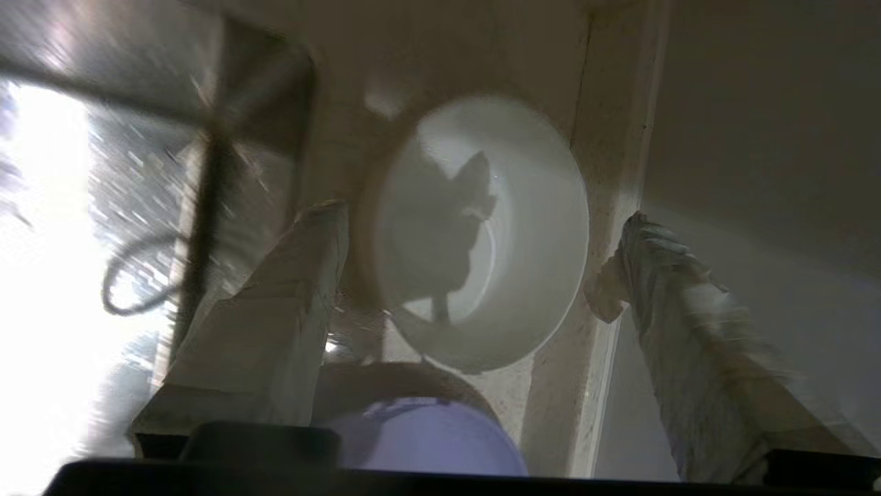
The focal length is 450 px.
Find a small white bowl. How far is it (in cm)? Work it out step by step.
Position in the image: (495, 235)
Edge pixels: (373, 230), (587, 237)
Size in the image = sqrt((587 - 373)^2 + (237 - 230)^2) = 214 px
Actual size ≈ 11.6 cm
Distance from the camera = focal length * actual size / size in the image = 450 * 11.6 / 214 = 24.4 cm
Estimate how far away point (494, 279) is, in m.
0.258
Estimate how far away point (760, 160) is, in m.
0.227
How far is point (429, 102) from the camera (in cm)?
24.1
